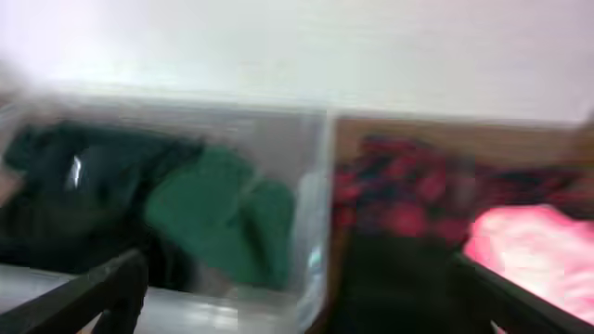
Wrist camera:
**how far is the pink garment at (533, 245) off the gripper centerline, left or right?
1. left 264 millimeters
2. right 264 millimeters**
2

**Which way should the end effector shift to line up with the dark cloth at (91, 167), left or right?
1. left
2. right**
1

**Work out how far the gripper fingertips are from the dark green garment at (219, 209).
1. 233 millimeters
2. 429 millimeters**
1

**Compute the distance along the gripper's forward axis from the finger tips to the dark cloth at (91, 167).
1. 232 millimeters
2. 346 millimeters
3. 517 millimeters**
1

